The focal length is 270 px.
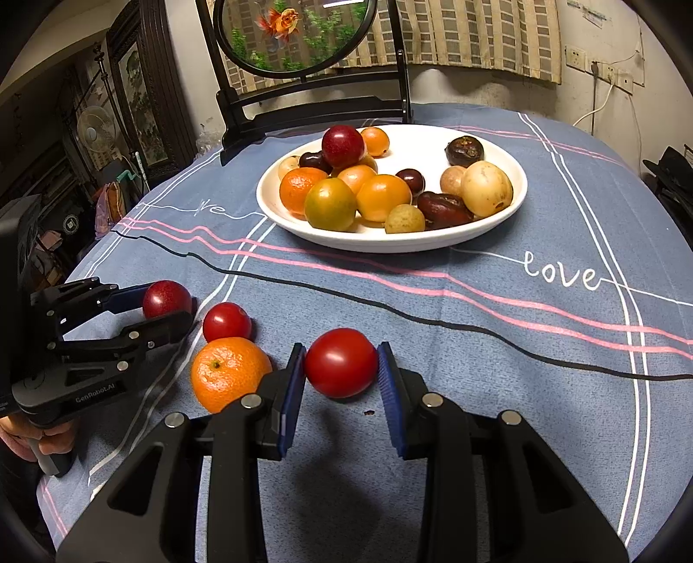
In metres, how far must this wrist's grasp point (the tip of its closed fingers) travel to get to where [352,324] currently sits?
0.028

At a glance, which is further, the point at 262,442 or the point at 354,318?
the point at 354,318

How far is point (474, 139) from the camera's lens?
0.793 ft

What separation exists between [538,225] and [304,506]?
251 mm

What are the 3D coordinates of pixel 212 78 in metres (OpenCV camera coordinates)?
(-0.702, -1.102, 0.985)

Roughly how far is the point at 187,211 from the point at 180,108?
137.8cm

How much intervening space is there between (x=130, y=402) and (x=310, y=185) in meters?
0.222

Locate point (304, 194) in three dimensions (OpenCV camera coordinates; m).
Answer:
(-0.031, -0.070, 0.203)

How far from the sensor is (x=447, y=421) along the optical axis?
0.065 m

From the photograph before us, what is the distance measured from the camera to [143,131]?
44.60 inches

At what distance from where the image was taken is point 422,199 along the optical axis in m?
0.177

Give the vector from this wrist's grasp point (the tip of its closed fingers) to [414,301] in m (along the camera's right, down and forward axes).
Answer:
(0.042, -0.025, 0.026)

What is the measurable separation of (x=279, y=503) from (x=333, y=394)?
63 millimetres

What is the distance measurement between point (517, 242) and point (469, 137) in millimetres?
152

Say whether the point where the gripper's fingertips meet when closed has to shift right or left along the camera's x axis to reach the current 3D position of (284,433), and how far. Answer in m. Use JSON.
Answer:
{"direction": "left", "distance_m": 0.018}

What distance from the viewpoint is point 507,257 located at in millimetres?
163

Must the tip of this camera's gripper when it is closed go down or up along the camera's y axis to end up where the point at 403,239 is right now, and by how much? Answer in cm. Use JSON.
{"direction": "up", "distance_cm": 6.1}

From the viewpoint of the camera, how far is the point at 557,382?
9.8 cm

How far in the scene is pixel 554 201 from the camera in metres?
0.189

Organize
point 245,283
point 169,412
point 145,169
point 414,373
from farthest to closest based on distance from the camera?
point 145,169 > point 245,283 > point 169,412 > point 414,373

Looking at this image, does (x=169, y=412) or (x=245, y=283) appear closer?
(x=169, y=412)

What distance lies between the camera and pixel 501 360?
11.3 cm

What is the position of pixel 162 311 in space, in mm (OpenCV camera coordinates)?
(-126, 20, 155)

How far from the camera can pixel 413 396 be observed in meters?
0.080

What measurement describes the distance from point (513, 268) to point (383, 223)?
10.2 cm

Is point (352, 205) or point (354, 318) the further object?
point (352, 205)

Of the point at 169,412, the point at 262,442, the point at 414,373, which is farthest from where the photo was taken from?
the point at 169,412
